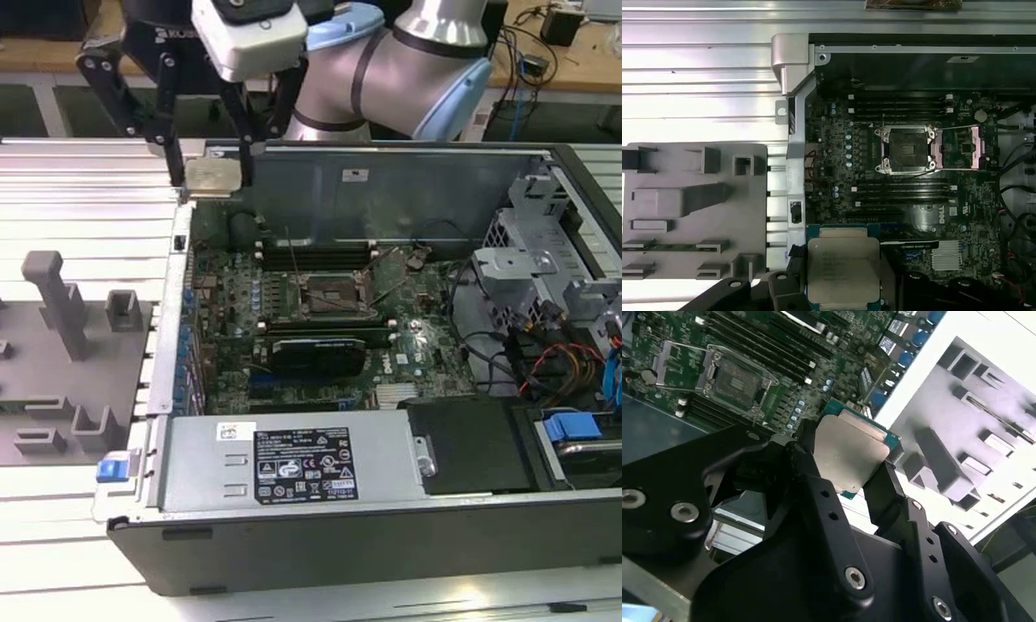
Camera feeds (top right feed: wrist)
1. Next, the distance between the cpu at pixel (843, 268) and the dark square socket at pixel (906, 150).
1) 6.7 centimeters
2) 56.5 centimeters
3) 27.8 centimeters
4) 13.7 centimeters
3
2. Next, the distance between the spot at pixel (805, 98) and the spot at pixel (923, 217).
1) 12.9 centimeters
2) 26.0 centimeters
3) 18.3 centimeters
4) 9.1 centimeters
2
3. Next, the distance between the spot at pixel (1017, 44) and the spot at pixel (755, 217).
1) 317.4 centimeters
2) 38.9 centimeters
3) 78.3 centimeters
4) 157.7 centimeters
2
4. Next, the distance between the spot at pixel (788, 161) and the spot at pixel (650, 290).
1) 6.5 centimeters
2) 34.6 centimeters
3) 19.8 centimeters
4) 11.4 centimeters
2
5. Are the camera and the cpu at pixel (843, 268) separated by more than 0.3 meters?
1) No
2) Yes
1
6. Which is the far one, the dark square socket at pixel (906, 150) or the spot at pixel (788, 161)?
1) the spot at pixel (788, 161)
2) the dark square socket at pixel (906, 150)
2
